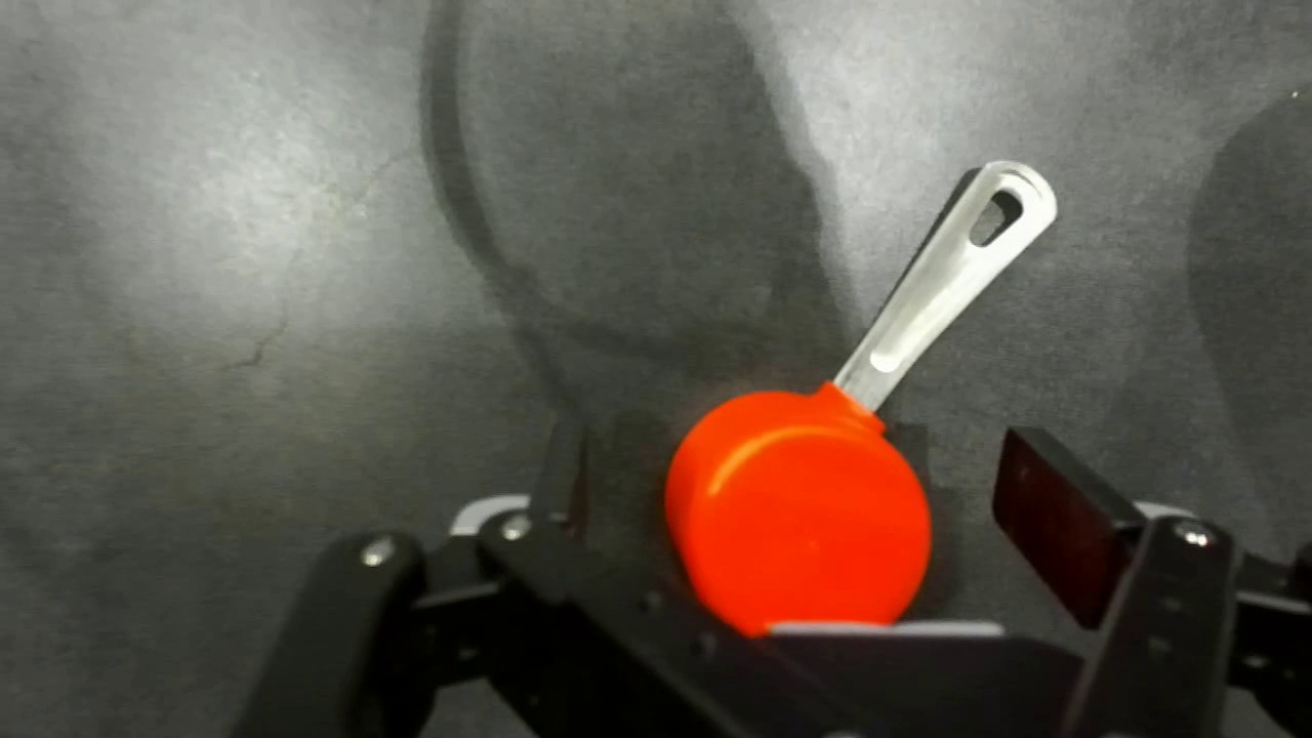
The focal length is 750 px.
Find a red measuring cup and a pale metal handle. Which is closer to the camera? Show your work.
Red measuring cup: pixel (794, 498), depth ≈ 14.8 cm
Pale metal handle: pixel (958, 264), depth ≈ 18.1 cm
Comparison: 14.8 < 18.1
Closer: red measuring cup
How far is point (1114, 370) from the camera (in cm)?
18.7
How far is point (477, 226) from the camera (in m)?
0.176
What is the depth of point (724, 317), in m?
0.181
